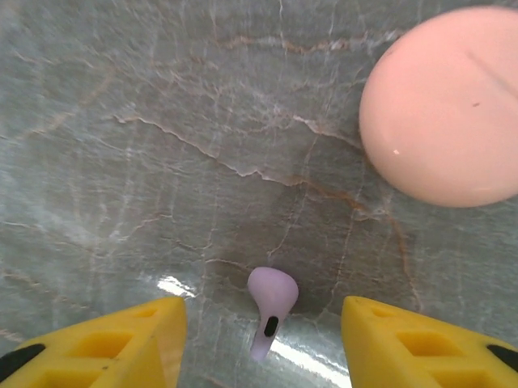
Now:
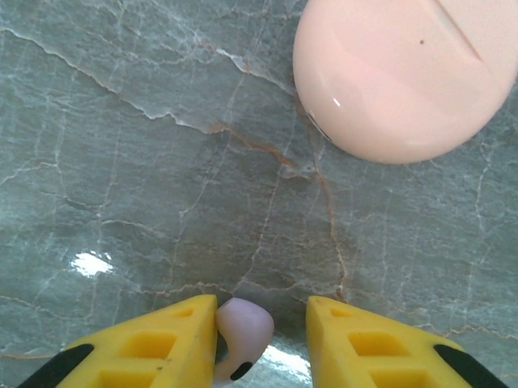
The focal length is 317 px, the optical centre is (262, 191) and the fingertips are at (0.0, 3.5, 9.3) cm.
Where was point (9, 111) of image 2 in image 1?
[138, 177]
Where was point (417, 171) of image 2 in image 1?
[487, 210]
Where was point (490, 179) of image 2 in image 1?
out of view
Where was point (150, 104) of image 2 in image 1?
[241, 165]
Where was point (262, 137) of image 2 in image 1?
[335, 186]
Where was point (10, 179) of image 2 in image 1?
[139, 228]
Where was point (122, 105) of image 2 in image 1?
[220, 167]
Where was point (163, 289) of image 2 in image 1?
[256, 318]
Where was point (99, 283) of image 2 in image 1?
[203, 311]
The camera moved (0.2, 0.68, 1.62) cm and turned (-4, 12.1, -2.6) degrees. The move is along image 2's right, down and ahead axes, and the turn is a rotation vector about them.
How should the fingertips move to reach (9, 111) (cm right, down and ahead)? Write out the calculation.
In image 1: (138, 177)
Lens distortion: small
Corrected for the turn = (138, 177) rotated by (4, -12.1, 2.6) degrees = (53, 144)
Disparity in x = 53 − 9 = 44 px
Pixels from centre = 53 − 262 = -209 px
Depth = (focal length × move right − pixels from centre × move ahead) / disparity = (317 × 0.2 − (-209) × 1.62) / 44 = (63.4 − (-338.58)) / 44 = 401.98 / 44 = 9.1 cm
Right of the camera = (x − centre x) × depth / focal length = (9 − 262) × 9.1 / 317 = -7.3 cm
Down from the camera = (y − centre y) × depth / focal length = (111 − 191) × 9.1 / 317 = -2.3 cm
Offset = (right, down, depth) − fingertips = (-7.3, -2.3, 9.1) − (0.0, 3.5, 9.3) = (-7.3, -5.8, -0.2) cm
Between the fingers? no
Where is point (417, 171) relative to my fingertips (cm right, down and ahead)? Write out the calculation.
In image 1: (487, 210)
Lens distortion: small
Corrected for the turn = (487, 210) rotated by (4, -12.1, 2.6) degrees = (397, 195)
Disparity in y = 195 − 171 = 24 px
Pixels from centre = 195 − 191 = 4 px
Depth = (focal length × move down − pixels from centre × move ahead) / disparity = (317 × 0.68 − 4 × 1.62) / 24 = (215.56 − 6.48) / 24 = 209.08 / 24 = 8.7 cm
Right of the camera = (x − centre x) × depth / focal length = (417 − 262) × 8.7 / 317 = 4.3 cm
Down from the camera = (y − centre y) × depth / focal length = (171 − 191) × 8.7 / 317 = -0.5 cm
Offset = (right, down, depth) − fingertips = (4.3, -0.5, 8.7) − (0.0, 3.5, 9.3) = (4.3, -4.0, -0.6) cm
Between the fingers? no
